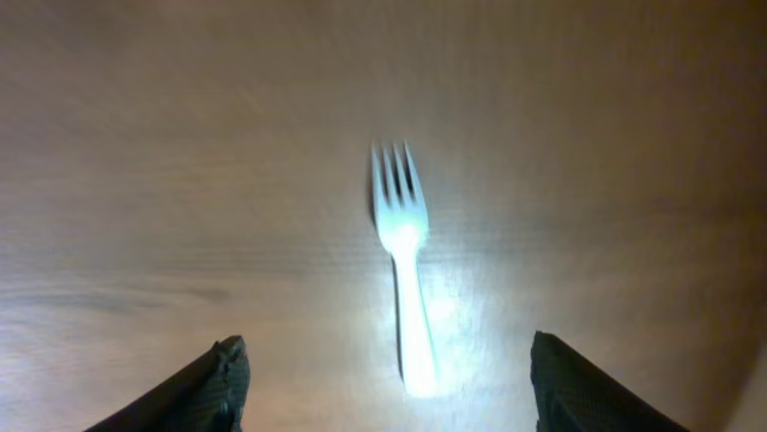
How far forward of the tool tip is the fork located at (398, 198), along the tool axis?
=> 11.3 cm
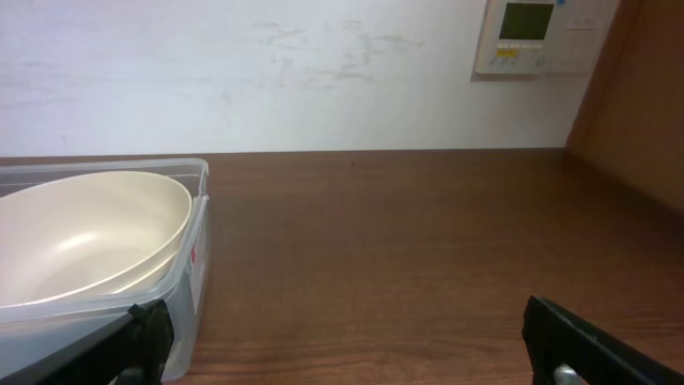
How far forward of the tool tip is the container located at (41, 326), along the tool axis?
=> 6.3 cm
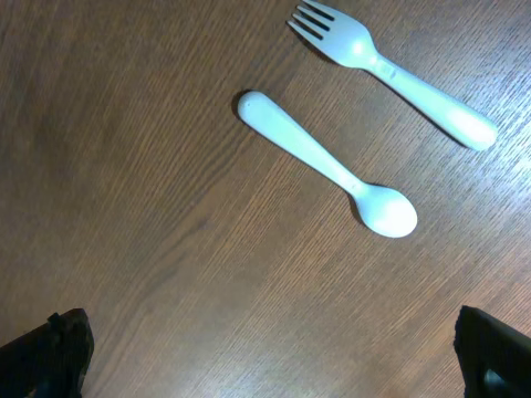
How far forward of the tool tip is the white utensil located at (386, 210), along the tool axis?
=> 16.1 cm
